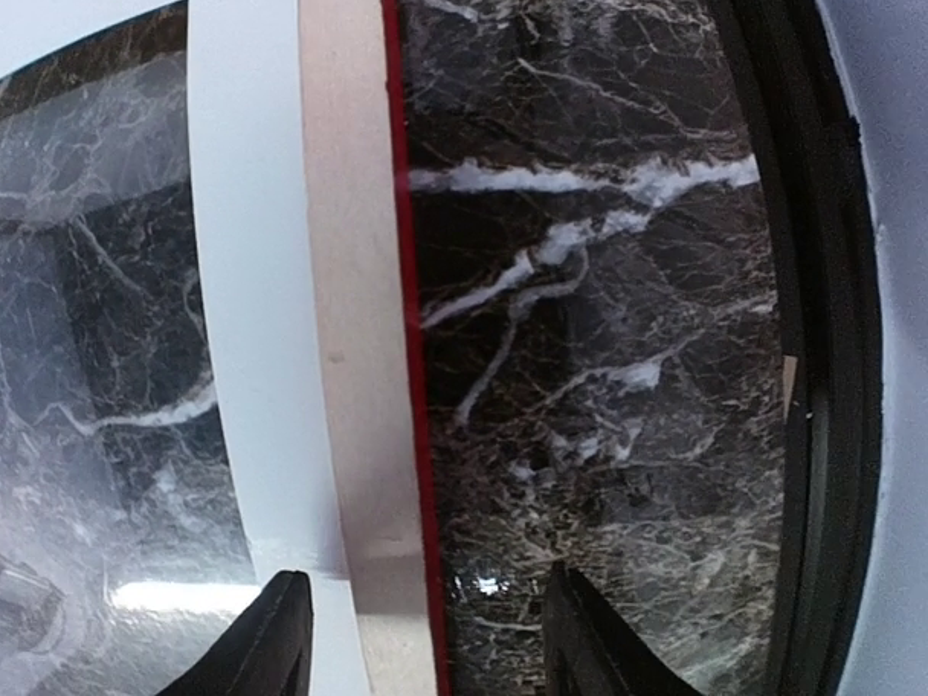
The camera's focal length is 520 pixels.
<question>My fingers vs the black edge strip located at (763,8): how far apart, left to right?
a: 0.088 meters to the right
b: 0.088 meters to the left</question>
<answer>a</answer>
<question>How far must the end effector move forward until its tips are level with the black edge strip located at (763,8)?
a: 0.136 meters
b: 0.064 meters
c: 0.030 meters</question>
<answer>b</answer>
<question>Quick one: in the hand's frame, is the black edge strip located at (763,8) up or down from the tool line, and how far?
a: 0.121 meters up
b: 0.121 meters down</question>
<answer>a</answer>
